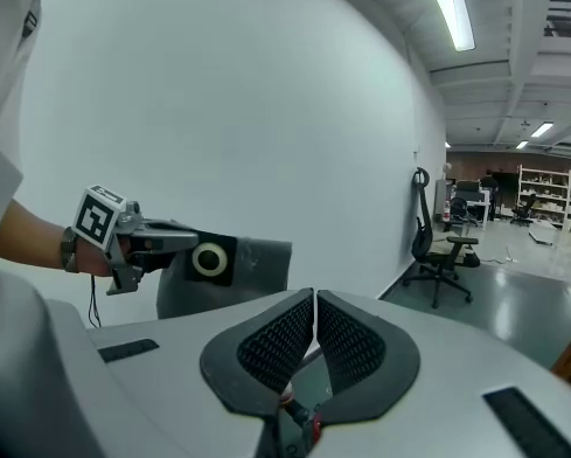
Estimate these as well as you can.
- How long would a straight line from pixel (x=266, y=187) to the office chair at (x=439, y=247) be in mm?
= 1408
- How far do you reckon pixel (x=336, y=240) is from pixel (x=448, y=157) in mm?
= 6515
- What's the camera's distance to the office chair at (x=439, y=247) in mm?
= 1092
